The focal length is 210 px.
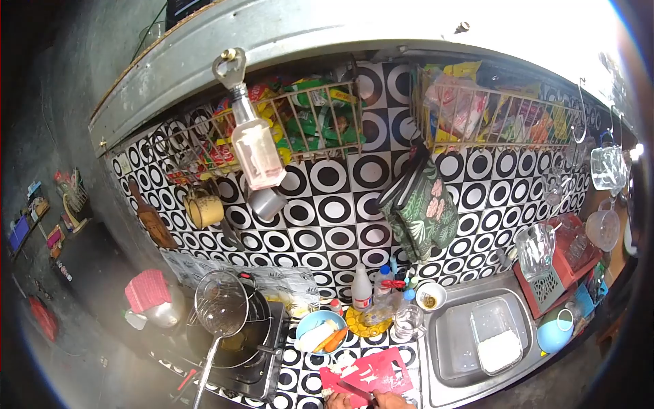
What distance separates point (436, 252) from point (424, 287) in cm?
18.6

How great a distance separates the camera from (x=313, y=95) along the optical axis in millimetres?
257

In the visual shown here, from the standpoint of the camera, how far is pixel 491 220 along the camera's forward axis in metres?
0.506

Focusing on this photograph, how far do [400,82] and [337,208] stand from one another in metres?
0.343

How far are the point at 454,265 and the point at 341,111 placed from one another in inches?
25.91

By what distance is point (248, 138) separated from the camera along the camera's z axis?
0.176m

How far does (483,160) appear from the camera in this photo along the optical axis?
1.355 feet

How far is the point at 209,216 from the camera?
424mm

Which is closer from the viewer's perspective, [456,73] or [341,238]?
[456,73]

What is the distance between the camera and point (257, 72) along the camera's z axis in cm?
36.4

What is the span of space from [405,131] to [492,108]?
204mm

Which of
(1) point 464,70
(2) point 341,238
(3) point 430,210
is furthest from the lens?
(2) point 341,238

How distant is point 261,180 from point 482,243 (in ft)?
2.390

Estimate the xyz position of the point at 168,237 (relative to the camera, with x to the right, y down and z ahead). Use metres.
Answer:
(-0.664, 0.164, 0.688)

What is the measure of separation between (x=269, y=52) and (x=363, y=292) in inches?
26.60

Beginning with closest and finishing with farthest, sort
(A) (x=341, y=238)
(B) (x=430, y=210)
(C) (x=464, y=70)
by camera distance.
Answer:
(C) (x=464, y=70) → (B) (x=430, y=210) → (A) (x=341, y=238)

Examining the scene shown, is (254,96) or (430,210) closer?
(254,96)

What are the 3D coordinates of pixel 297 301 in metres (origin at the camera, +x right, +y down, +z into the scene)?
(-0.115, 0.422, 0.779)

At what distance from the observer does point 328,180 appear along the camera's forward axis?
0.505 meters

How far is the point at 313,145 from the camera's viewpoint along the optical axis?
309mm

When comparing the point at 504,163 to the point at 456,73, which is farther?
the point at 504,163

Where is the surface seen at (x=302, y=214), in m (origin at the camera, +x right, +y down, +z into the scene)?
(-0.064, 0.045, 0.566)

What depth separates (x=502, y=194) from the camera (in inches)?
17.81
